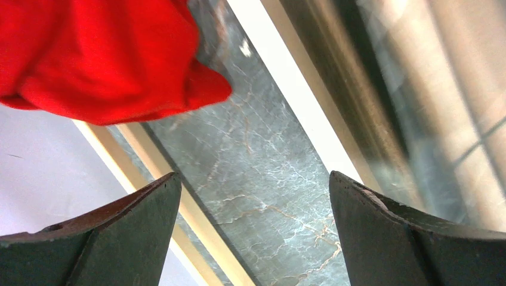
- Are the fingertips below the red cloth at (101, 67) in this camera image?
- Yes.
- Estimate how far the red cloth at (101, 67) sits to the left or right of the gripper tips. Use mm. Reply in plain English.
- The left-right offset of the red cloth at (101, 67) with respect to the end effector is 85 millimeters to the left.
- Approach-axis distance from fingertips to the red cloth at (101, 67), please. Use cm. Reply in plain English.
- Ignoring sideways offset, the red cloth at (101, 67) is ahead of the fingertips along the gripper's axis by 4.5 centimeters.
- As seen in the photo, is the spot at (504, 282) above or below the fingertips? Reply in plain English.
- The spot at (504, 282) appears below the fingertips in the photo.
